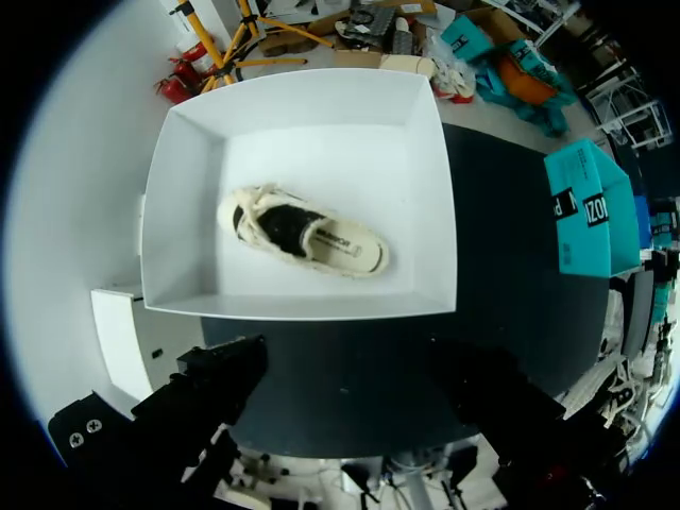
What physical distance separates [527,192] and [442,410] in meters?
0.49

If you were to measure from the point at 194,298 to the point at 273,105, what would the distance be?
1.075 ft

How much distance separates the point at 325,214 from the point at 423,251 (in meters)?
0.14

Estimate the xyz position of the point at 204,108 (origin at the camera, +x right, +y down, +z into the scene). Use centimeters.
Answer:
(-22.0, -23.6, 23.3)

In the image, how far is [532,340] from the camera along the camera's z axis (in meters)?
0.35

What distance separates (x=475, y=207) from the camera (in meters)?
0.35

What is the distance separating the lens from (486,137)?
345 mm

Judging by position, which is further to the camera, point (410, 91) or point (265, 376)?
point (265, 376)

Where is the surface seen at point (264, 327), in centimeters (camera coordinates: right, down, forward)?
(-13.7, 10.9, 34.3)

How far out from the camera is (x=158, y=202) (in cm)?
22.7

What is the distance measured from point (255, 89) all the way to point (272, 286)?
302mm

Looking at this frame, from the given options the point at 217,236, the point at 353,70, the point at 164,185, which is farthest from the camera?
the point at 217,236

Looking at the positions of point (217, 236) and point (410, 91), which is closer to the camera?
point (410, 91)

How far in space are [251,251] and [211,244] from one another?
80 millimetres

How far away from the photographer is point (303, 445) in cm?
34.7

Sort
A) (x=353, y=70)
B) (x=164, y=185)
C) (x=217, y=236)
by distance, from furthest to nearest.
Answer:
(x=217, y=236) > (x=164, y=185) > (x=353, y=70)

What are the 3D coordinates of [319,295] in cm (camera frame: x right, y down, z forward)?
(-4.2, 5.3, 34.1)

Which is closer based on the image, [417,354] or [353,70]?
[353,70]

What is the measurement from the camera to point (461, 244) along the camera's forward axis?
0.35 metres

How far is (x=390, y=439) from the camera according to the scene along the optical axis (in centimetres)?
34.9

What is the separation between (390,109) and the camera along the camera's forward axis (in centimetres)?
29.2

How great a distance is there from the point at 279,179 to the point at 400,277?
9.86 inches

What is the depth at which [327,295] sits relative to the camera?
1.119 ft
